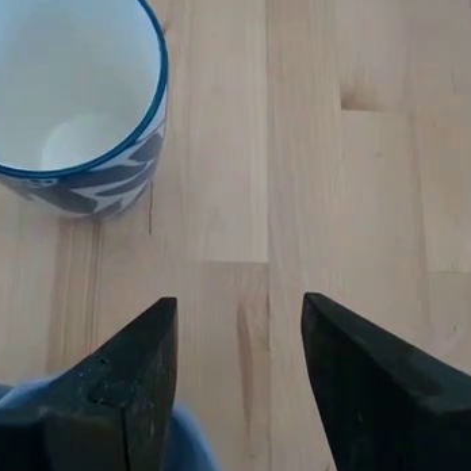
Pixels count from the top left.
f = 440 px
**Question:** Is the mug at (x=45, y=66) left or right of the gripper, and by how much? Reply in plain English.
**Answer:** Around 3.2 in to the left.

**Question:** How far ahead of the fingertips is the mug at (x=45, y=66), measured along the gripper's pointing direction? Reply in plain English.
**Answer:** Approx. 4.7 in.

